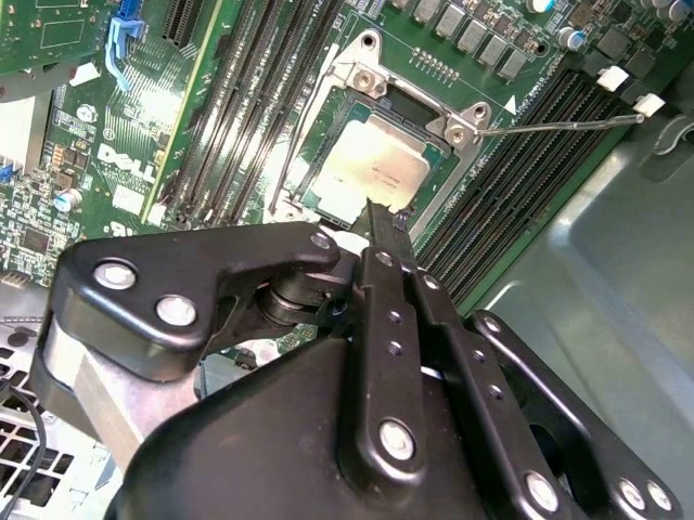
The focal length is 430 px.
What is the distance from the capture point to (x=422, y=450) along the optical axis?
6.3 centimetres

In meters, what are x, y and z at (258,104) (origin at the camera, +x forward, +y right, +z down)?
(0.180, -0.037, -0.064)

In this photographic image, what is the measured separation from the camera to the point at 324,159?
191 mm

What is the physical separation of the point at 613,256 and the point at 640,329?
0.038 m

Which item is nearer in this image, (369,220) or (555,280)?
(369,220)

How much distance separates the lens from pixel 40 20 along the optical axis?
11.8cm

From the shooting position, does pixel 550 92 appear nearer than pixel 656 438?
No

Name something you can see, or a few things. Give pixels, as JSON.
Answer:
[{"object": "thin wire locking lever", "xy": [564, 124]}]

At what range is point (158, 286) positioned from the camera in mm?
71

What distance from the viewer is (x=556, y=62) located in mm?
174

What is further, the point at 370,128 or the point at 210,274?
the point at 370,128

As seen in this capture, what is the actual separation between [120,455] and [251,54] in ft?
0.503

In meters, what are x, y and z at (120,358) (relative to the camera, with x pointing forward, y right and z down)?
(0.067, -0.035, 0.016)

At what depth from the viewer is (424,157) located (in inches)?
7.45

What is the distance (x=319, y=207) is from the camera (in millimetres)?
201

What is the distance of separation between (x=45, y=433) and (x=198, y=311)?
0.741ft

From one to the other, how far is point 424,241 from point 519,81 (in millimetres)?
83

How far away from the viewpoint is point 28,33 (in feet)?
0.381
